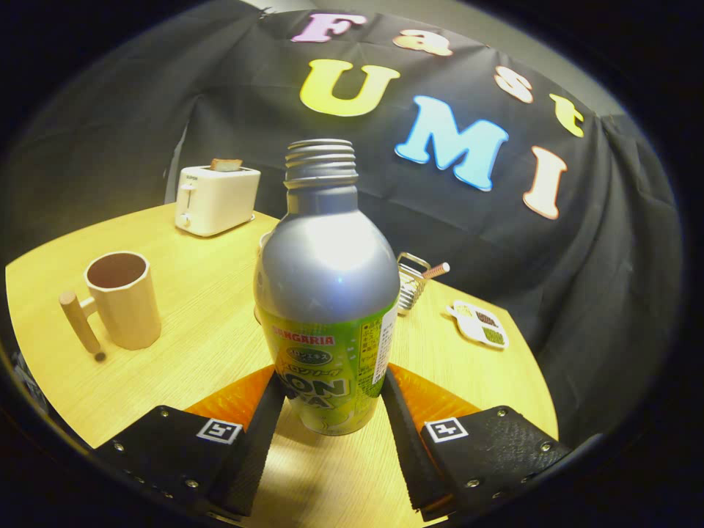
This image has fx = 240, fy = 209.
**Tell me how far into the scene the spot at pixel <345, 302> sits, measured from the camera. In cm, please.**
about 8.0 cm

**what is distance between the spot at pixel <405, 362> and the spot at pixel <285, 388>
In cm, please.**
about 26.2 cm

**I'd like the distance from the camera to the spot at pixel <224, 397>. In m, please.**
about 0.088 m

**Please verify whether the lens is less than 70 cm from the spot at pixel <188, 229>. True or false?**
true

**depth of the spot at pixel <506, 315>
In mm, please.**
about 581 mm

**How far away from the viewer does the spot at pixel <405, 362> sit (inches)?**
about 12.9 in

